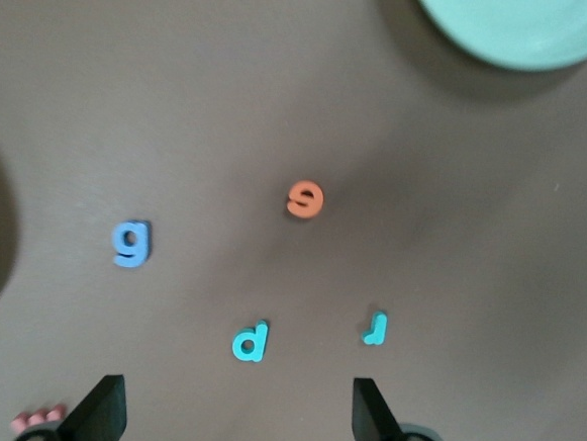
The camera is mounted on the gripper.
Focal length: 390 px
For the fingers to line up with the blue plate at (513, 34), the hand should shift 184 millimetres to the right.
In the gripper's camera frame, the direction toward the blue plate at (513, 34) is up.
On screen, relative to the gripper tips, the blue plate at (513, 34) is higher.
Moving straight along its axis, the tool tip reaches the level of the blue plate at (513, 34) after 129 millimetres.
